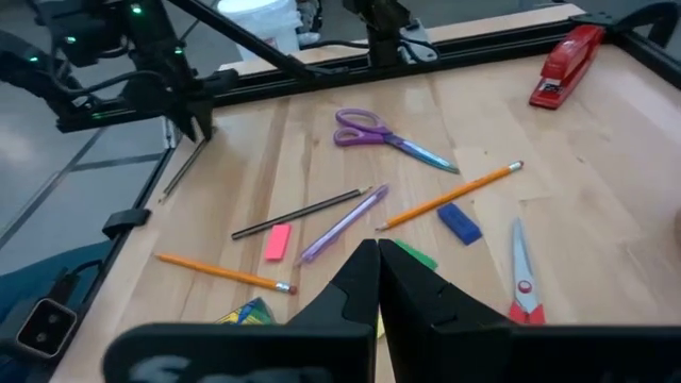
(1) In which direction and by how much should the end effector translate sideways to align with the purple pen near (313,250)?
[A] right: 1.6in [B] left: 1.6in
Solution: [B]
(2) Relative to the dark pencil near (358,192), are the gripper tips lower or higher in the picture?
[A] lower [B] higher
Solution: [A]
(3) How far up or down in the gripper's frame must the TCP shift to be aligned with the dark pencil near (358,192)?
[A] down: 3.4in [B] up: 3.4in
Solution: [A]
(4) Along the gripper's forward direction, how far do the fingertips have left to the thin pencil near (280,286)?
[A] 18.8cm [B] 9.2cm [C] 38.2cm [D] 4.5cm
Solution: [A]
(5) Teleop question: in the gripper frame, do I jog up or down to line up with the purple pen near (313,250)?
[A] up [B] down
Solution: [B]
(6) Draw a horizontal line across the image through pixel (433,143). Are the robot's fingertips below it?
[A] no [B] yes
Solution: [B]
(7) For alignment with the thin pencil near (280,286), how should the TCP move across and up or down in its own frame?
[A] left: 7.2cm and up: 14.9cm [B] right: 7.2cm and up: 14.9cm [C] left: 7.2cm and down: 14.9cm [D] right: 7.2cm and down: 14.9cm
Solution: [C]
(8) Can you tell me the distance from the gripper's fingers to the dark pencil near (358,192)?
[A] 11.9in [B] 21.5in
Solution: [A]
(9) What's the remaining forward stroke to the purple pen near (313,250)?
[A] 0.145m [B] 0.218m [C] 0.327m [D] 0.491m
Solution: [B]
